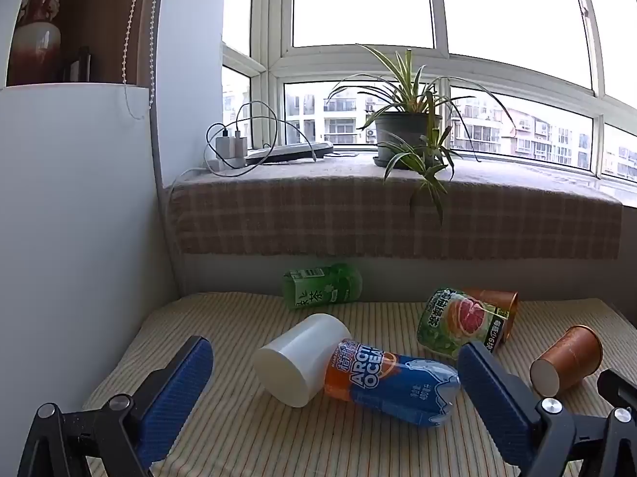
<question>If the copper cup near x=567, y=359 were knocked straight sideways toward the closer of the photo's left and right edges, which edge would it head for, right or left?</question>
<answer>right</answer>
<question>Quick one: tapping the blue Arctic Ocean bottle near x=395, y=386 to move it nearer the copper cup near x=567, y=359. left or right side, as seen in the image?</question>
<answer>left</answer>
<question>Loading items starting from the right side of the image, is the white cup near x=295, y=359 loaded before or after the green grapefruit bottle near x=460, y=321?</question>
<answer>after</answer>
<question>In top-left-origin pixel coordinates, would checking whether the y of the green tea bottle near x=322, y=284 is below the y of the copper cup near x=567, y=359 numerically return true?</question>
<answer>yes</answer>
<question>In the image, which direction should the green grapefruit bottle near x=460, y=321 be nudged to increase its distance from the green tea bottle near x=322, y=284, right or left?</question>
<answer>right</answer>
